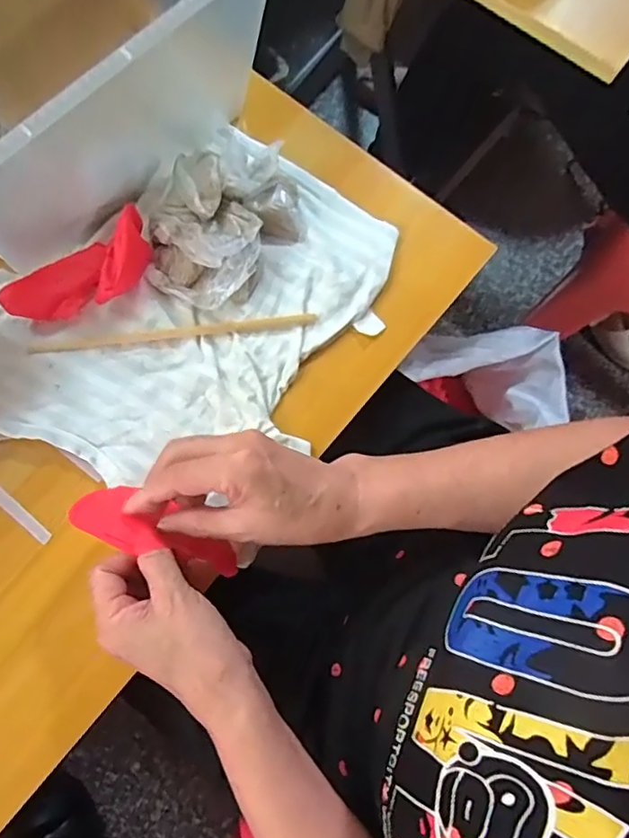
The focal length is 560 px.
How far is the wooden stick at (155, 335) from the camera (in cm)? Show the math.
Opposite edges: (30, 349), (316, 318)
Physical size ≈ 22.7 cm
Size in the image = √((316 - 30)² + (349 - 318)²) = 288 px
Depth = focal length · physical size / size in the image = 560 · 22.7 / 288 = 44.1 cm
